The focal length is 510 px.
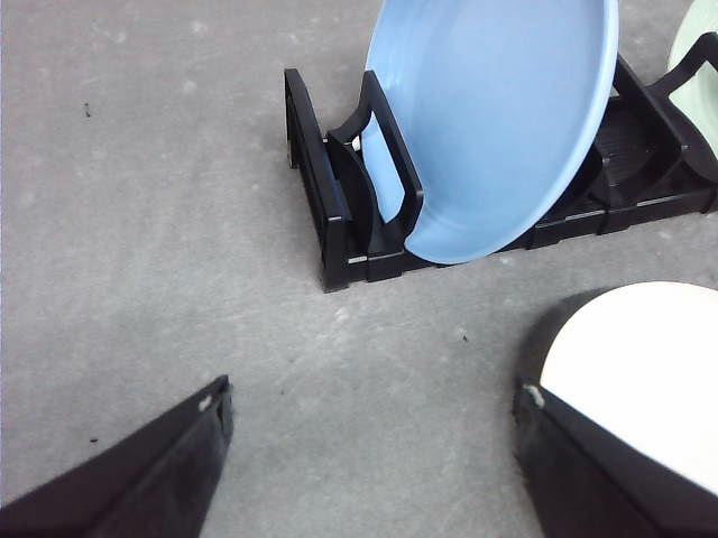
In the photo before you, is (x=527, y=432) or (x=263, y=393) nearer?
(x=527, y=432)

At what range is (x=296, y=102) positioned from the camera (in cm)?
31.5

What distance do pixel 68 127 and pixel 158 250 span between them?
136mm

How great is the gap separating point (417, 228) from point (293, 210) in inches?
3.77

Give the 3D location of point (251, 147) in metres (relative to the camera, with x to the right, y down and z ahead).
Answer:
(-0.094, -0.094, 0.395)

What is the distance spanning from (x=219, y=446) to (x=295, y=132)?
27.9cm

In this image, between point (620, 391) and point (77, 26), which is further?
point (77, 26)

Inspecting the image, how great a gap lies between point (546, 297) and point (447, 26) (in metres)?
0.195

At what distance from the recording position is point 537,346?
1.093 feet

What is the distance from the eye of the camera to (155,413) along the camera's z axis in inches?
11.32

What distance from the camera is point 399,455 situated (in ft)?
0.950

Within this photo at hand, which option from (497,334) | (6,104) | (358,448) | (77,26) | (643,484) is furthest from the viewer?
(77,26)

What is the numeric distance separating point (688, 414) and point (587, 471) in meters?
0.281

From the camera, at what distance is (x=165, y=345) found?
1.009 ft

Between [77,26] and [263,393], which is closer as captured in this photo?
[263,393]

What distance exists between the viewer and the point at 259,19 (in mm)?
475

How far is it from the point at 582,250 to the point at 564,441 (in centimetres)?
30.9

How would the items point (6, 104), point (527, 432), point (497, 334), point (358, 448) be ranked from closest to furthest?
point (527, 432) < point (358, 448) < point (497, 334) < point (6, 104)

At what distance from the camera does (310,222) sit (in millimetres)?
365

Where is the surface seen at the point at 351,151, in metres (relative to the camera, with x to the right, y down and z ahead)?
(-0.016, -0.083, 0.361)

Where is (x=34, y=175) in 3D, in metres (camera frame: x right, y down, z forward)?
(-0.239, -0.066, 0.361)

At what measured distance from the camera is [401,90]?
0.372 metres

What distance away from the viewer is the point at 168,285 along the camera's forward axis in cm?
32.8
